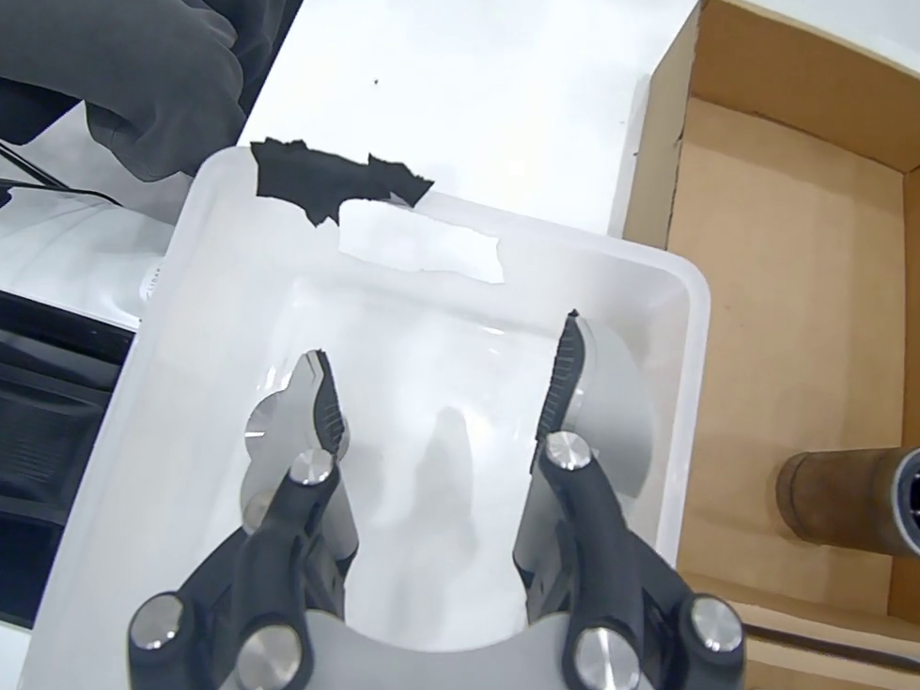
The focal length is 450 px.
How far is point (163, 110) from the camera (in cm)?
39.6
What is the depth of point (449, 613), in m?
0.227
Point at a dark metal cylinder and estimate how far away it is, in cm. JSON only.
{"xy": [879, 501], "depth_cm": 18.9}
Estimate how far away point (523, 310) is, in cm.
24.1
